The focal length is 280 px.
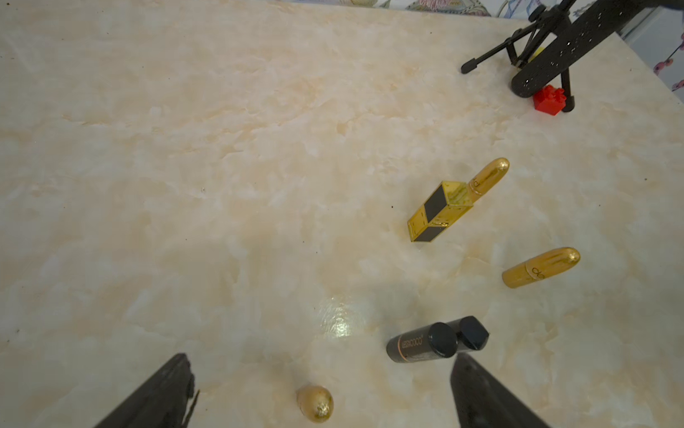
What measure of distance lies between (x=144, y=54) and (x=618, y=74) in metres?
0.786

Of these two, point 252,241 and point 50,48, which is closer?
point 252,241

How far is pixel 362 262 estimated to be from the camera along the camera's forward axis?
0.280m

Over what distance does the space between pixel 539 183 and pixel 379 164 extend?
0.214m

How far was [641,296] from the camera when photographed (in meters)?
0.332

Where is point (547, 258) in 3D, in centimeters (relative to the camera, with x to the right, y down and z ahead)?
(17.7, 3.6, 25.8)

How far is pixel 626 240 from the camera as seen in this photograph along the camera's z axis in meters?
0.366

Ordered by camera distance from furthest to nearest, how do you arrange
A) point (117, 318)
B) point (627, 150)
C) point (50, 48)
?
point (627, 150), point (50, 48), point (117, 318)

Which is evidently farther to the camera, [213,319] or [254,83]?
[254,83]

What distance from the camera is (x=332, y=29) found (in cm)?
44.3

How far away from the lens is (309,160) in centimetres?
32.1

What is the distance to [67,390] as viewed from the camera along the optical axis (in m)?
0.188

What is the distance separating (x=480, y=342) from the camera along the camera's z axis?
0.192m

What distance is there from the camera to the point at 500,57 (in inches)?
19.64

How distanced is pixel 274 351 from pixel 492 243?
252 mm

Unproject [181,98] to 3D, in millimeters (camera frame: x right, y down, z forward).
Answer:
(-193, -130, 323)

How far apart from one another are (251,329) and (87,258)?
0.154 meters

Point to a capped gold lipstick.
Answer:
[315,403]
